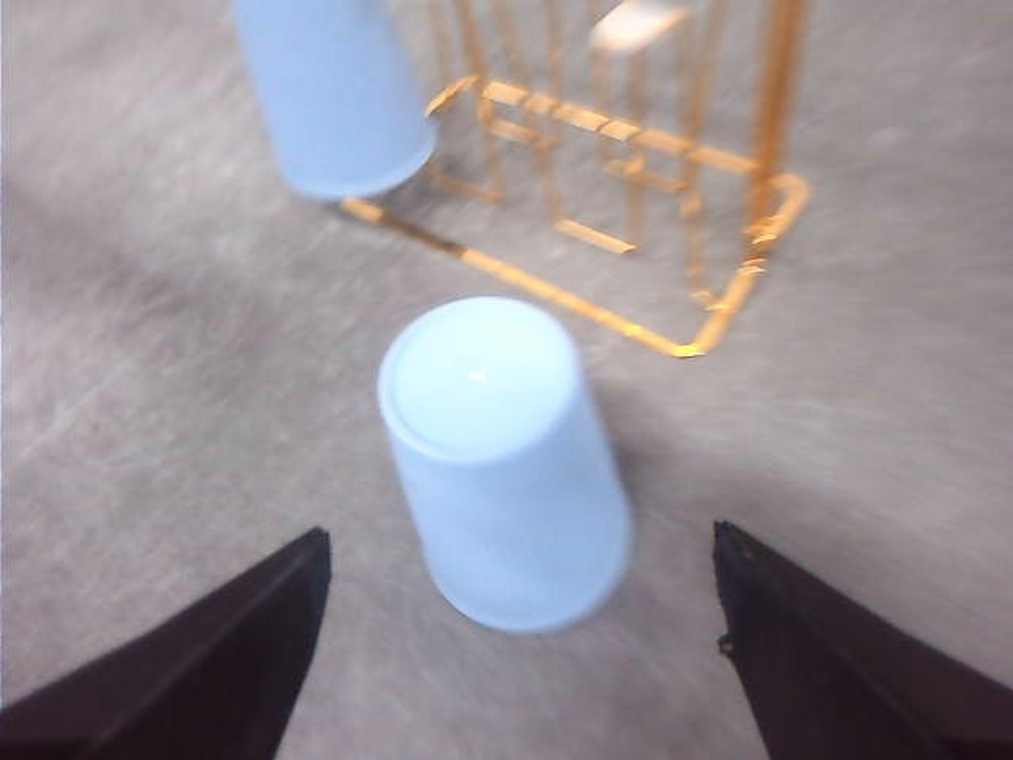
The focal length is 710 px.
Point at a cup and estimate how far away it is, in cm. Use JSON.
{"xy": [508, 475], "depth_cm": 19.2}
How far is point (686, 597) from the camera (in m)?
0.263
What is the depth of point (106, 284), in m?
0.396
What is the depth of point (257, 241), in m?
0.401
